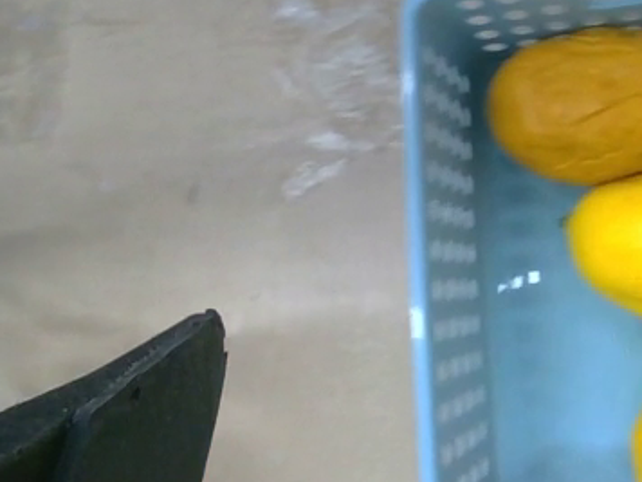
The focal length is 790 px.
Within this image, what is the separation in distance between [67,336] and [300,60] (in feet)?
0.624

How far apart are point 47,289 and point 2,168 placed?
2.95 inches

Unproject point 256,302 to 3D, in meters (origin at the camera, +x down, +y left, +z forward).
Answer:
(0.030, 0.030, 0.396)

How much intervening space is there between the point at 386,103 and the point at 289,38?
0.064 meters

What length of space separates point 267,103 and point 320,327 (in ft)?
0.376

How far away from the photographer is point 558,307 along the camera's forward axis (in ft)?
1.097

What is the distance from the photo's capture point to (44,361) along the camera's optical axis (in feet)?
1.457

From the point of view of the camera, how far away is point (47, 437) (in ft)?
0.310

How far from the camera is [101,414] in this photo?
4.10 inches

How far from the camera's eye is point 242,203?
40.2 centimetres

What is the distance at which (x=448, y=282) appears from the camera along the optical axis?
302 millimetres

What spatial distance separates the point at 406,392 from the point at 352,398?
27 millimetres

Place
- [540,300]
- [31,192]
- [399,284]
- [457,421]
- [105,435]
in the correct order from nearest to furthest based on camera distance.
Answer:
[105,435], [457,421], [540,300], [399,284], [31,192]

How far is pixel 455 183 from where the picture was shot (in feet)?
1.036

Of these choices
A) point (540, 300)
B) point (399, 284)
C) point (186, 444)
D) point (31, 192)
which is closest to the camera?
point (186, 444)

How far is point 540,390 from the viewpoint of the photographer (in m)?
0.335

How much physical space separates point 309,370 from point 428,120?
0.484ft

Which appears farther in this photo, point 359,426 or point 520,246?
point 359,426

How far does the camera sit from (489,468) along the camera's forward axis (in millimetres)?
332

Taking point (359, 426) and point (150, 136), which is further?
point (150, 136)

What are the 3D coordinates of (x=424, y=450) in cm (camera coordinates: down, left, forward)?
(7.2, -3.7, 27.2)

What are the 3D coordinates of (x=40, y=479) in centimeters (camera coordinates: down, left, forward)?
(2.5, 2.9, 9.0)

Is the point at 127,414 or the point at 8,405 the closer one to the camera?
the point at 127,414
